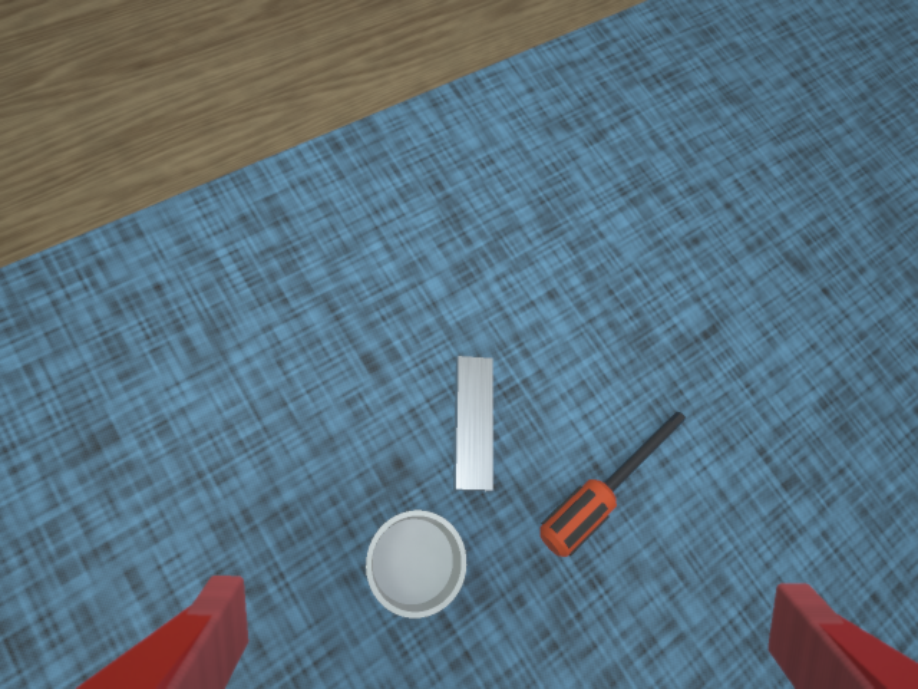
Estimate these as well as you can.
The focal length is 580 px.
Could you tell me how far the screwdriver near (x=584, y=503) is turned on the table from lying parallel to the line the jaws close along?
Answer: 41 degrees
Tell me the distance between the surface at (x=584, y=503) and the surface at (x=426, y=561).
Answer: 96 millimetres
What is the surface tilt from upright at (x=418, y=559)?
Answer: 90 degrees
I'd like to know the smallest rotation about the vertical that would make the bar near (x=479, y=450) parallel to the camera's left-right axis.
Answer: 89 degrees
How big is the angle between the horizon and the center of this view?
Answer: 70 degrees
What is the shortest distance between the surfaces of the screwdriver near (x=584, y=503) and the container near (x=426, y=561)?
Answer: 48 millimetres
